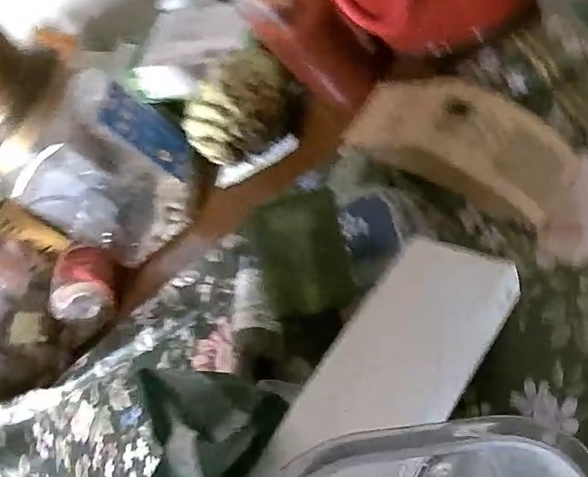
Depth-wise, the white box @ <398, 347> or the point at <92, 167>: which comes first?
The white box @ <398, 347>.
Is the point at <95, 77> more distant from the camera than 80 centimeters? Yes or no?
No.
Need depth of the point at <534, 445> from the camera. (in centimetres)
About 8.6 centimeters.
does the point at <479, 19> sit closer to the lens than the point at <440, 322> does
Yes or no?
No.
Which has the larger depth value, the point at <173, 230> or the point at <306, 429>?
The point at <173, 230>.
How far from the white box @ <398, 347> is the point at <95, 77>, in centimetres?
About 30.8 centimeters.
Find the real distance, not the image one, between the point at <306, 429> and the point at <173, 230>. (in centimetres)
About 26.0 centimeters.
